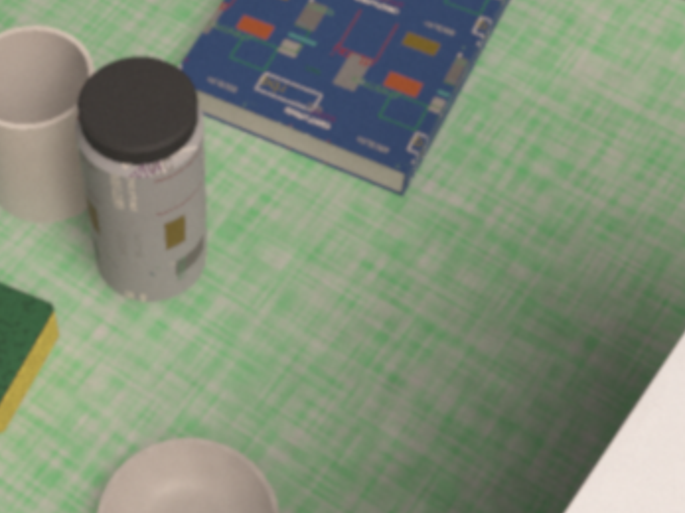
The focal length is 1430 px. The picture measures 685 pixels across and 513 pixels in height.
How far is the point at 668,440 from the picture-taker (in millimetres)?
431

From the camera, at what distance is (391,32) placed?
36.39 inches

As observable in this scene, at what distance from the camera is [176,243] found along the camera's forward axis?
0.786 m

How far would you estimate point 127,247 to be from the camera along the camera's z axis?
2.562 feet

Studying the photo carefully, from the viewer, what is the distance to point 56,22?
0.944 meters
